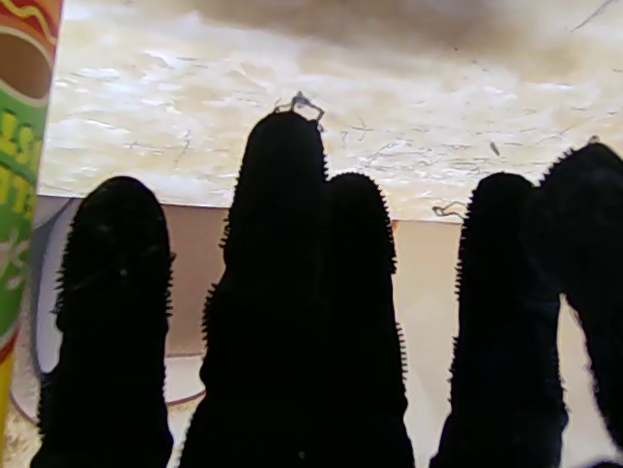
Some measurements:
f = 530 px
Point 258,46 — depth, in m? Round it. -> 0.17
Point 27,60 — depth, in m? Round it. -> 0.08
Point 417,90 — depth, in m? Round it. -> 0.19
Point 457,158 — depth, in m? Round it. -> 0.25
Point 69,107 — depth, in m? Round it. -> 0.21
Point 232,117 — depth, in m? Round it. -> 0.21
